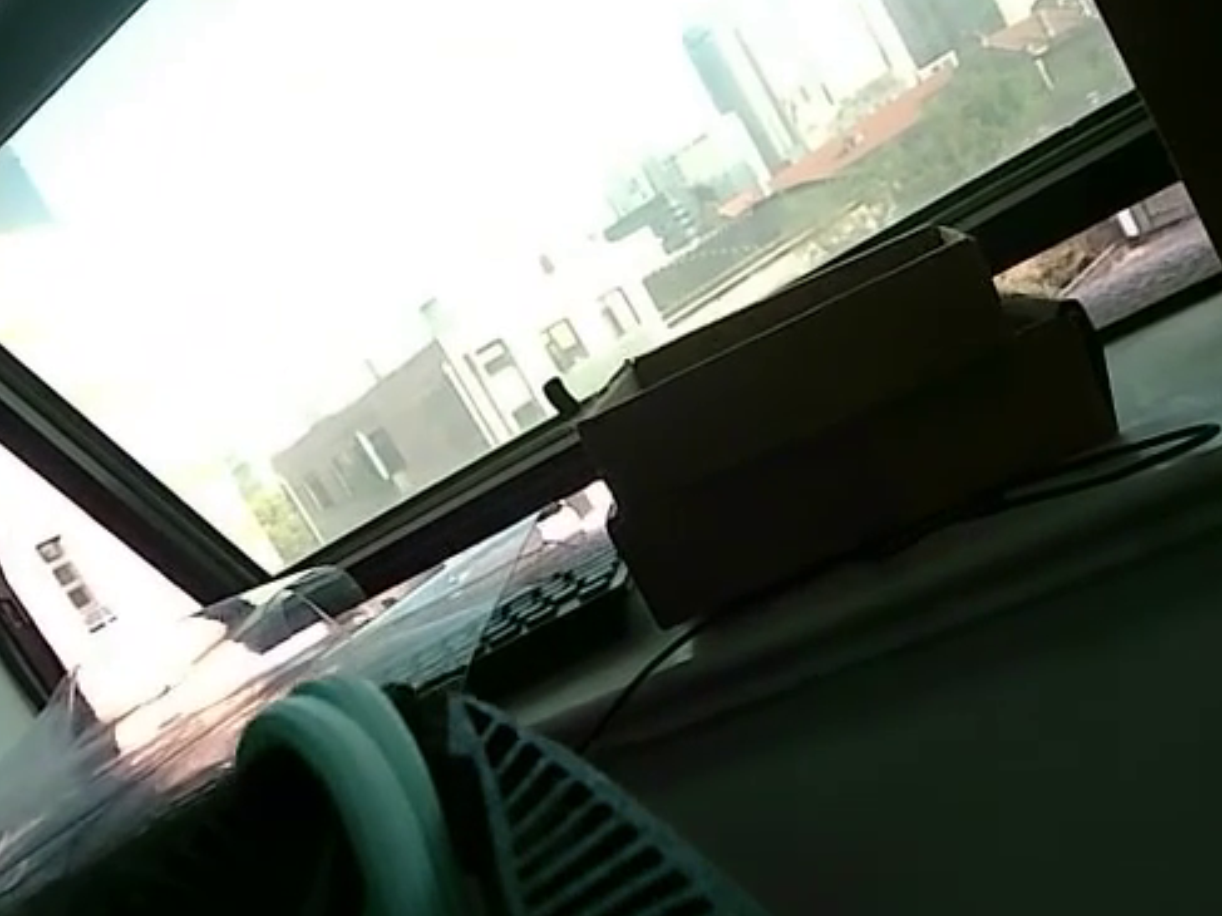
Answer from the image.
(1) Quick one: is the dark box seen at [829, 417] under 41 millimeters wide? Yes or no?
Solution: no
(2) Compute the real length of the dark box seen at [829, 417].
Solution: 16.7 centimeters
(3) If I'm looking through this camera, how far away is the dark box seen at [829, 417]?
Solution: 39.7 centimeters
